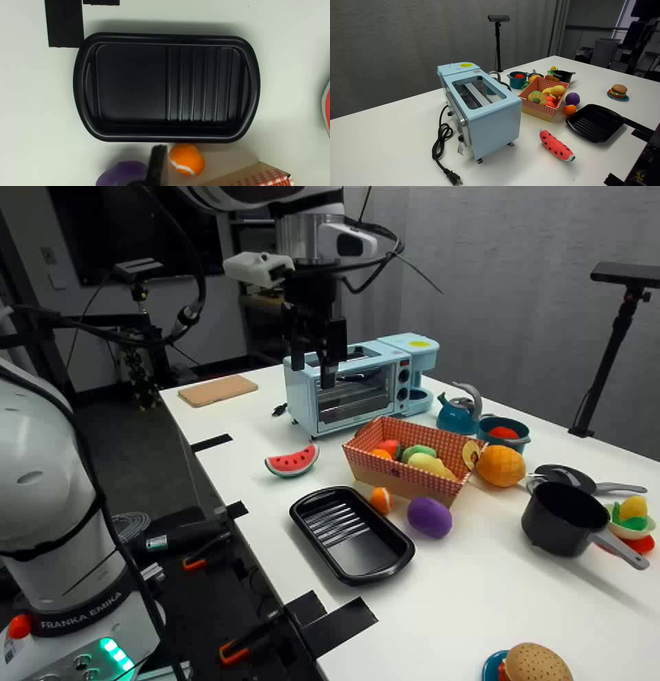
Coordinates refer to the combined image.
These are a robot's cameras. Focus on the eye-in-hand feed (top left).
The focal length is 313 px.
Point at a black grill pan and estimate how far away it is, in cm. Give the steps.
Pixel: (167, 86)
Edge pixels: (73, 86), (260, 91)
Size in pixels = √((260 - 73)² + (91 - 86)²) = 187 px
True size ≈ 25.9 cm
Depth = focal length × true size / size in pixels = 313 × 25.9 / 187 = 43.4 cm
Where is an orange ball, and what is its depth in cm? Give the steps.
Pixel: (187, 159)
Edge pixels: (186, 144), (186, 175)
Size in pixels = 175 - 144 = 31 px
True size ≈ 4.5 cm
Depth = focal length × true size / size in pixels = 313 × 4.5 / 31 = 45.4 cm
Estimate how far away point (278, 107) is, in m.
0.47
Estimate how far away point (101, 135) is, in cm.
45.2
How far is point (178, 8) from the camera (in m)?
0.42
